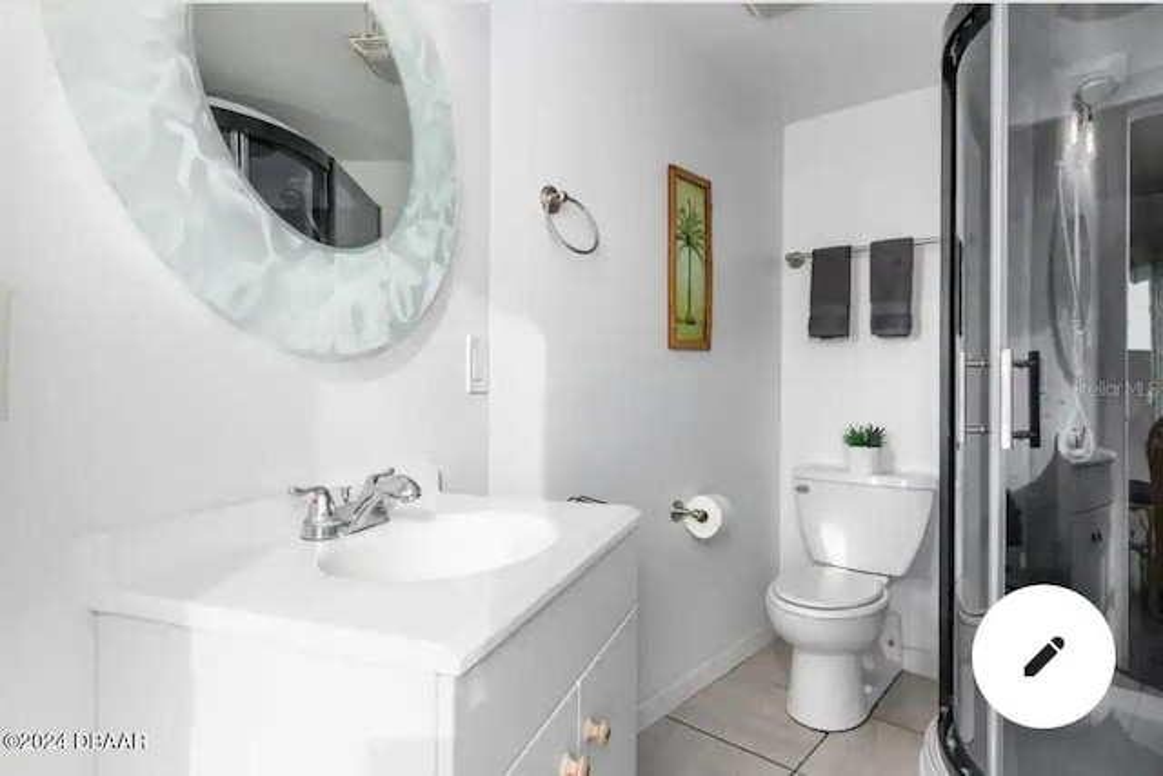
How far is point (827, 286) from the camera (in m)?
2.266
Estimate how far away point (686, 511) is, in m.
1.846
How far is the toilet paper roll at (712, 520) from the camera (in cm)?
183.1
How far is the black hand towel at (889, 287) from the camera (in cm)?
213.5
